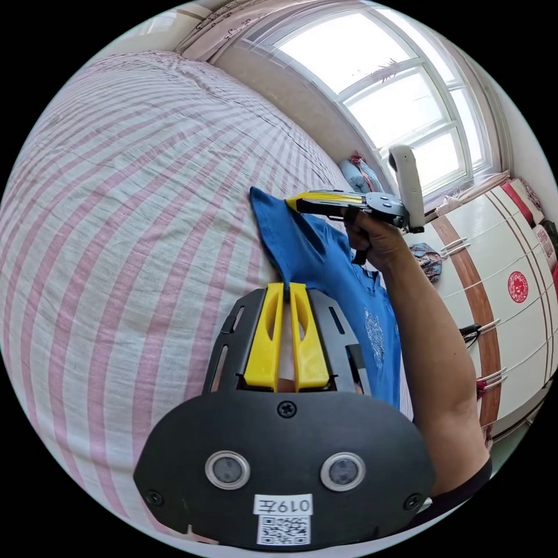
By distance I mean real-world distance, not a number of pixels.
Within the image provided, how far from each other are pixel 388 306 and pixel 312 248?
55.9cm

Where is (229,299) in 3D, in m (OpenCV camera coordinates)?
(-0.055, 0.017, 0.170)

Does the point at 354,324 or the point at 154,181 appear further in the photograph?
the point at 354,324

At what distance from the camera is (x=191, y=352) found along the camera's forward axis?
0.403 feet

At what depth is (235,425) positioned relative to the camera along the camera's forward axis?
0.040 metres

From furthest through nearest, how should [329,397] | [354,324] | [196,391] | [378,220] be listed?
[354,324] > [378,220] > [196,391] > [329,397]

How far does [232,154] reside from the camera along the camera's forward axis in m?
0.265

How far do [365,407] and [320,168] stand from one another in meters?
0.933

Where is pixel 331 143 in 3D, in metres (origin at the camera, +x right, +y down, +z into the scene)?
(0.554, -1.523, 1.362)

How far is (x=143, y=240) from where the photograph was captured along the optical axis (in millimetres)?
117

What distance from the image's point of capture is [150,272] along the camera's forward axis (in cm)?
11.6

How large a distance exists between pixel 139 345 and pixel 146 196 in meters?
0.152

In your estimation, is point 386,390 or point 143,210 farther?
point 386,390

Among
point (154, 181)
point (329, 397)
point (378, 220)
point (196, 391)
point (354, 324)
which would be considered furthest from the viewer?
point (354, 324)

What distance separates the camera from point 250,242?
22.3cm

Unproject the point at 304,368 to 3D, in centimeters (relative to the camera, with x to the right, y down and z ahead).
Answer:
(1.0, 3.8, 6.6)

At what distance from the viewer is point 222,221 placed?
0.655 feet

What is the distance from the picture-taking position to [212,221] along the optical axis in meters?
0.187

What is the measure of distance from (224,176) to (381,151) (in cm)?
249.2

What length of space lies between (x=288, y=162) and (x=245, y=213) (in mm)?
372

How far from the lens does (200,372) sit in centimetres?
12.0

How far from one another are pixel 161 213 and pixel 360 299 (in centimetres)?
45.1

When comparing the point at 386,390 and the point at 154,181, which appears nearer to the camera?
the point at 154,181
